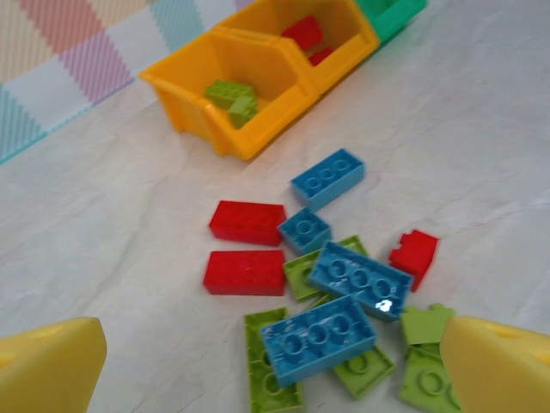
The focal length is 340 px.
Determine whether the long blue brick at (342,271) lies to the right or left of the gripper in image coordinates.
A. right
B. left
-> A
Someone wants to drag the small lime green brick at (365,370) to the red lego at (235,273). Do they drag it right or left in the picture?
A. left
B. right
-> A
Does the gripper undershoot the long blue brick at (342,271) with its fingertips when it advances 200 mm in its pointing direction?
A. No
B. Yes
-> A
